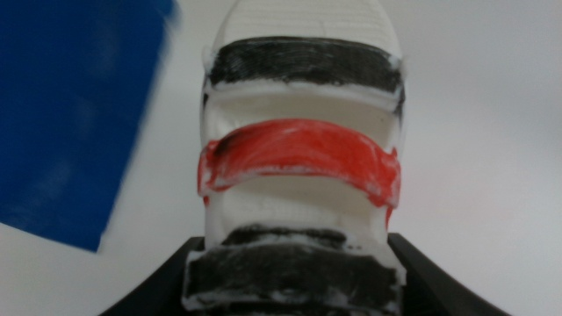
[request] Does the shoe at (301, 167) or the spot at pixel (450, 57) sit farther from the camera?
a. the shoe at (301, 167)
b. the spot at pixel (450, 57)
[reply] b. the spot at pixel (450, 57)
[request] Does the spot at pixel (374, 202) or the spot at pixel (423, 101) sit farther from the camera?
a. the spot at pixel (423, 101)
b. the spot at pixel (374, 202)
[reply] a. the spot at pixel (423, 101)
[request] Does the spot at pixel (488, 79) or the spot at pixel (128, 168) sit farther from the camera?
a. the spot at pixel (488, 79)
b. the spot at pixel (128, 168)
[reply] a. the spot at pixel (488, 79)
[request] Camera-to-spot at pixel (458, 173) range?
a. 24.3 cm
b. 47.9 cm
c. 94.6 cm
d. 186.8 cm
[reply] a. 24.3 cm
[request] Depth reading at the spot at pixel (398, 161)?
a. 44.8 cm
b. 23.4 cm
c. 85.6 cm
[reply] b. 23.4 cm
[request] In the actual world, the spot at pixel (488, 79) is how far from the spot at pixel (450, 57)?
a. 1.7 cm
b. 2.8 cm
[reply] b. 2.8 cm
[request] How far apart, point to point, are the spot at pixel (374, 202) and the shoe at (301, 167)?
a. 31.0 cm
b. 13.3 cm
c. 20.3 cm
[reply] b. 13.3 cm
